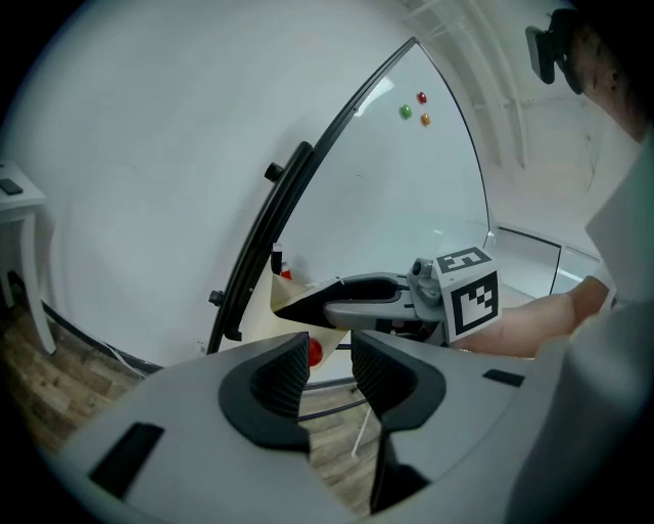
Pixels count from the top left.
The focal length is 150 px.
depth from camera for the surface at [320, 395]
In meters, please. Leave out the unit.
0.957
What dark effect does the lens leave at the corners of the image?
Black vignetting
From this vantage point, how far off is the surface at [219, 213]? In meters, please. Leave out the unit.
0.172
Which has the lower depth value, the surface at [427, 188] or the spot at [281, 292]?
spot at [281, 292]
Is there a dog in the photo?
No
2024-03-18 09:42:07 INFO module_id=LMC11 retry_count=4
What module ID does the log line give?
The log line gives the module ID as LMC11.
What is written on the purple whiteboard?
The board is white rather than purple, and no clear writing can be seen on it.
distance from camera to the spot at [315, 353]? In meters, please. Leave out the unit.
0.155
